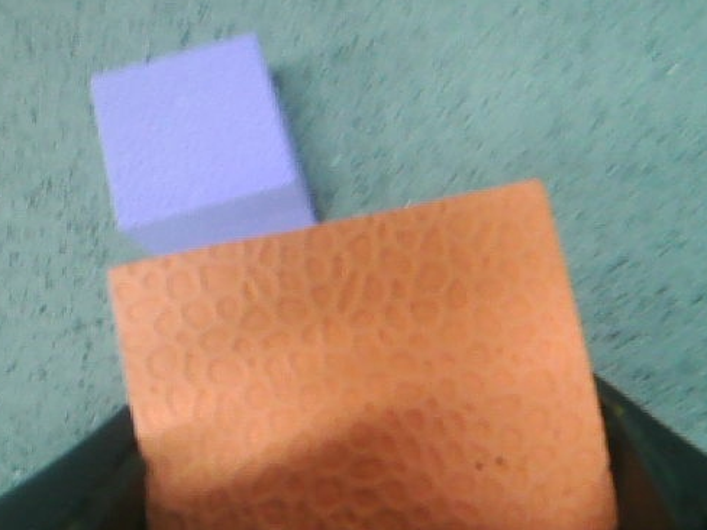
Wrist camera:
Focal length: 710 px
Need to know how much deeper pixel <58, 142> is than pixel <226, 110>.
72 millimeters.
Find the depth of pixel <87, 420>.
279 millimeters.
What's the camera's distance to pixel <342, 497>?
91 millimeters.
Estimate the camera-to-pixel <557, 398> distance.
93 millimeters.
